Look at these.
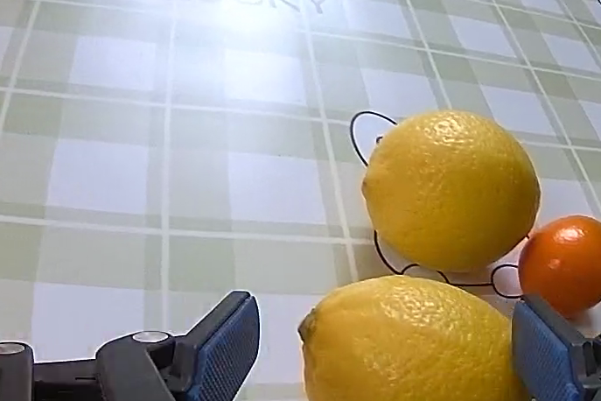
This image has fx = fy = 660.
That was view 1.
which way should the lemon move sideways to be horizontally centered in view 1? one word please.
Left
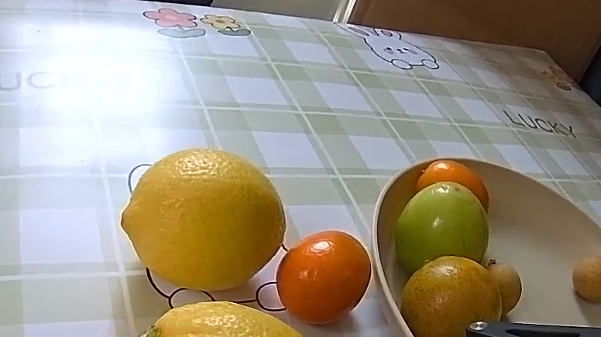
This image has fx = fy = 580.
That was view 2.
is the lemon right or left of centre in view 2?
Left
